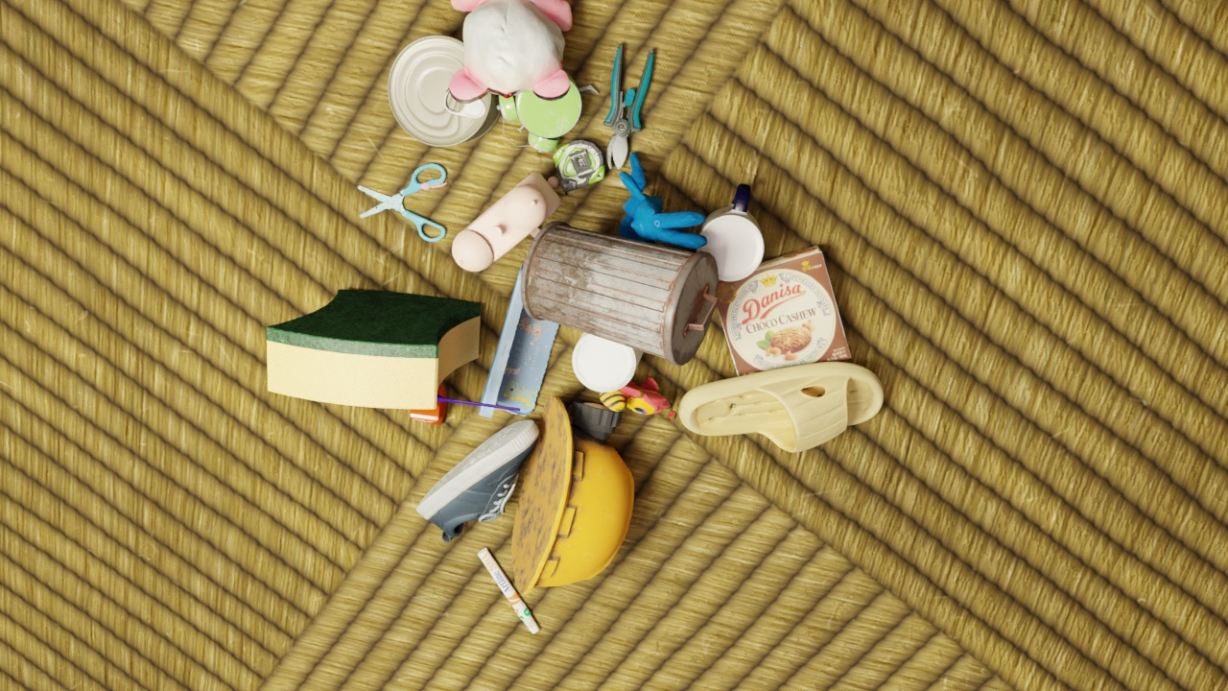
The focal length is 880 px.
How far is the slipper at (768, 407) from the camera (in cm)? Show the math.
Edges: (683, 425), (883, 389)
Physical span across the line of sight ≈ 25.6 cm
Apparent span = √((883 - 683)² + (425 - 389)²) = 203 px
Depth = focal length × physical span / apparent span = 880 × 25.6 / 203 = 111.0 cm
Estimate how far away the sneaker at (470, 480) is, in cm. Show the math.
Edges: (426, 519), (537, 424)
Physical span across the line of sight ≈ 19.8 cm
Apparent span = √((537 - 426)² + (519 - 424)²) = 146 px
Depth = focal length × physical span / apparent span = 880 × 19.8 / 146 = 119.3 cm
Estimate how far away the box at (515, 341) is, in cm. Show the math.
Edges: (523, 269), (484, 402)
Physical span across the line of sight ≈ 18.3 cm
Apparent span = √((523 - 484)² + (402 - 269)²) = 139 px
Depth = focal length × physical span / apparent span = 880 × 18.3 / 139 = 115.9 cm
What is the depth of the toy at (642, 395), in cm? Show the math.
Edges: (600, 401), (675, 411)
Physical span across the line of sight ≈ 9.8 cm
Apparent span = √((675 - 600)² + (411 - 401)²) = 76 px
Depth = focal length × physical span / apparent span = 880 × 9.8 / 76 = 113.5 cm
